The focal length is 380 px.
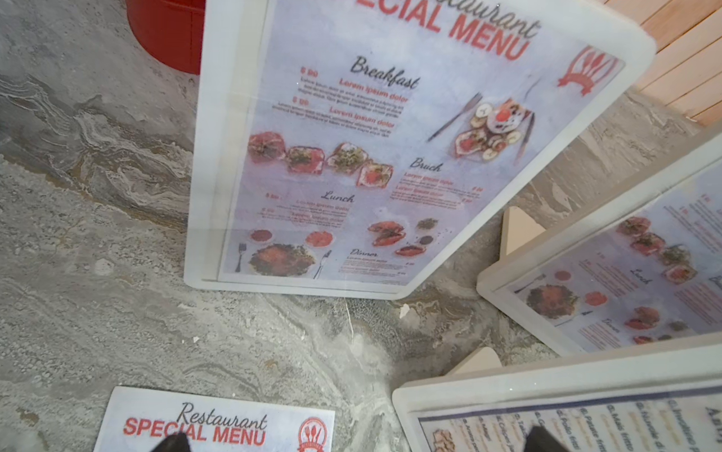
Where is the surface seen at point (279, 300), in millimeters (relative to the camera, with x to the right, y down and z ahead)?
(-59, 50, 269)

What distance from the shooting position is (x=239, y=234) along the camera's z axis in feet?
0.68

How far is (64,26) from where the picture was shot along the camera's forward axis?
26.4 centimetres

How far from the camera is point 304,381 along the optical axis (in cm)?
26.0

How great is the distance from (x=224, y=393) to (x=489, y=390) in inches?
6.38

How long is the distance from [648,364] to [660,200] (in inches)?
4.93

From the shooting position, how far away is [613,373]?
17.2cm

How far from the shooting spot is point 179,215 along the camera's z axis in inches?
10.15

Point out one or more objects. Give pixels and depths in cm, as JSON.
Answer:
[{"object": "Dim Sum Inn menu", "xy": [643, 447], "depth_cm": 16.6}]

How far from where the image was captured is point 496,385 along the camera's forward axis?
0.21 m

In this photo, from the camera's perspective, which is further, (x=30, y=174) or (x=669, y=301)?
(x=669, y=301)

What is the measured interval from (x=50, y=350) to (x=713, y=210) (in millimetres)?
400

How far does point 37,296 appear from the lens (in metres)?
0.21

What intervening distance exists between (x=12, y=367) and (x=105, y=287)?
5.6 cm

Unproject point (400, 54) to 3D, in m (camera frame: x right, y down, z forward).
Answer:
(0.014, -0.057, 0.136)

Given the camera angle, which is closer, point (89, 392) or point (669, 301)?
point (89, 392)

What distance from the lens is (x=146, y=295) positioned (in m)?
0.24
